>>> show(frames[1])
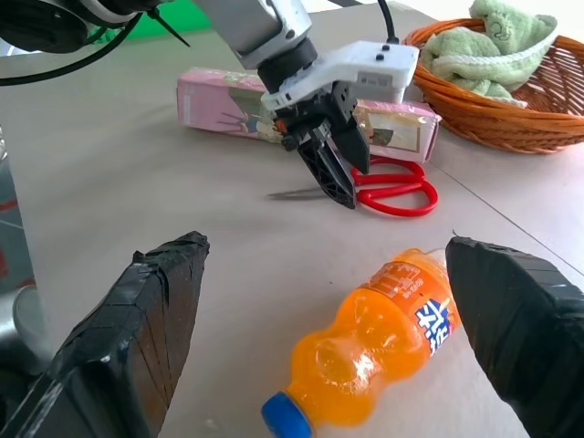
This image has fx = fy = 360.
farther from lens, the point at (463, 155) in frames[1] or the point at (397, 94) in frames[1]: The point at (463, 155) in frames[1].
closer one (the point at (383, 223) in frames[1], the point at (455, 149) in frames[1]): The point at (383, 223) in frames[1].
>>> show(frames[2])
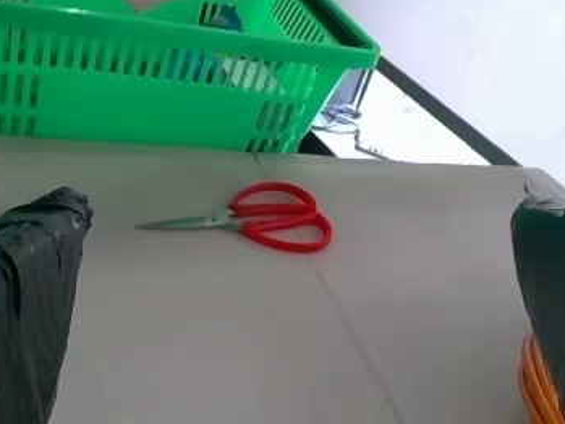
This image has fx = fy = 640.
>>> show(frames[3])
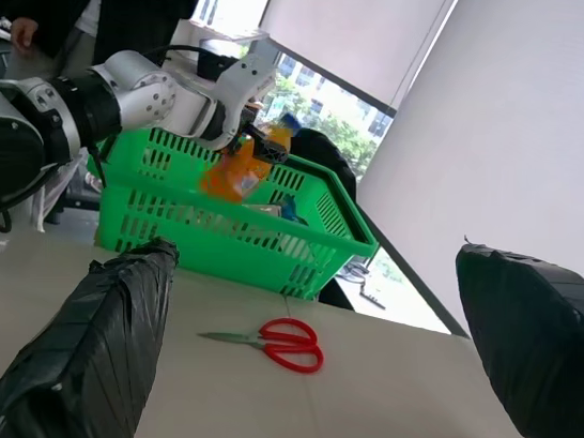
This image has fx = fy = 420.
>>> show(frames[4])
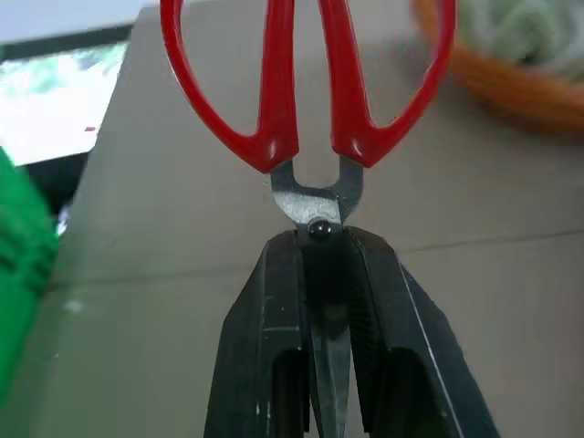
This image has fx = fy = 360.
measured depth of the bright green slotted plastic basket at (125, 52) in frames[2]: 50.8 cm.
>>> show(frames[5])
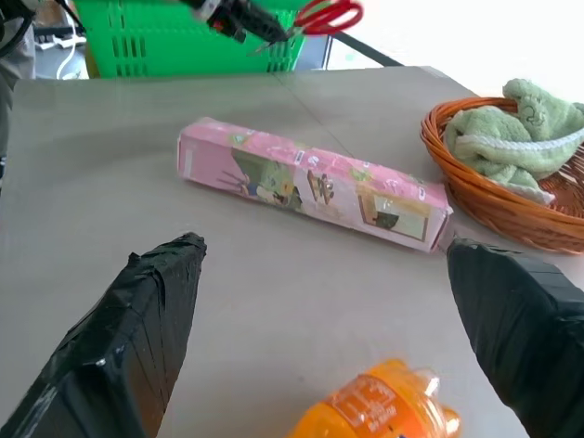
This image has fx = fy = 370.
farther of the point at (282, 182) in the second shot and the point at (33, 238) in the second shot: The point at (282, 182) in the second shot.
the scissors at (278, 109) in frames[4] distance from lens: 8.9 cm.
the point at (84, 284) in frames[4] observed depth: 22.1 cm.
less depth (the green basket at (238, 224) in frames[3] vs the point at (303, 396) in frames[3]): The point at (303, 396) in frames[3].
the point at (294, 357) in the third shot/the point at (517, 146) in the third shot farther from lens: The point at (517, 146) in the third shot.
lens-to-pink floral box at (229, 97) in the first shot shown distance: 36.1 cm.
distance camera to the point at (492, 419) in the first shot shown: 22.1 cm.
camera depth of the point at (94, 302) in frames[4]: 21.4 cm.
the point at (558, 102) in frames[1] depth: 45.8 cm.
